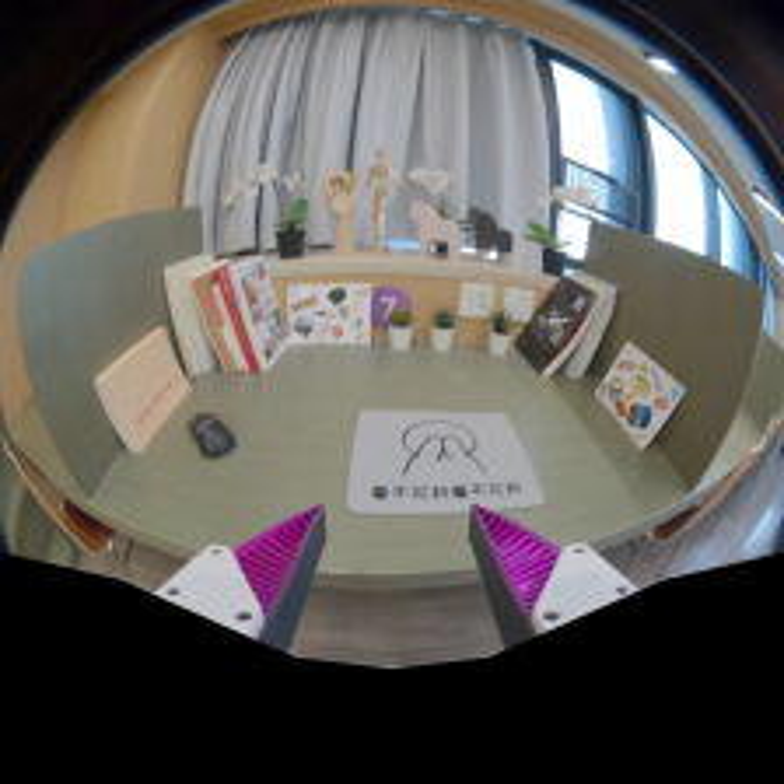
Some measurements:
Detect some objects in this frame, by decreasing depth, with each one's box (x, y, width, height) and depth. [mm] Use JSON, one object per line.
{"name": "black horse figurine", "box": [469, 206, 45, 46], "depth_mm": 718}
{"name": "small potted plant", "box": [430, 308, 25, 42], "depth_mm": 716}
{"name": "small potted plant", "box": [490, 312, 21, 45], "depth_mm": 711}
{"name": "small potted plant", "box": [388, 308, 25, 42], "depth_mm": 711}
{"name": "pink horse figurine", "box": [410, 203, 48, 56], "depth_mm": 709}
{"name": "small potted plant", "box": [525, 220, 45, 56], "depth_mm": 691}
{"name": "wooden mannequin figure", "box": [368, 147, 38, 105], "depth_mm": 689}
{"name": "white orchid plant", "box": [410, 168, 42, 52], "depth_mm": 688}
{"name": "white orchid plant", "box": [220, 161, 88, 70], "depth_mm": 680}
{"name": "small potted plant", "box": [259, 164, 49, 95], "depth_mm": 680}
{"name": "black book", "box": [514, 276, 84, 98], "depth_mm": 643}
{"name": "wooden mannequin figure", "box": [322, 168, 35, 88], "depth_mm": 624}
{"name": "beige book", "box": [164, 256, 53, 118], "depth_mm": 579}
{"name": "white orchid plant", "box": [539, 186, 59, 24], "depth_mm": 541}
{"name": "beige book", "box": [192, 262, 50, 112], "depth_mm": 509}
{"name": "beige book", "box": [94, 329, 98, 123], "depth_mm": 419}
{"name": "black computer mouse", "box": [189, 413, 45, 45], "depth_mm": 397}

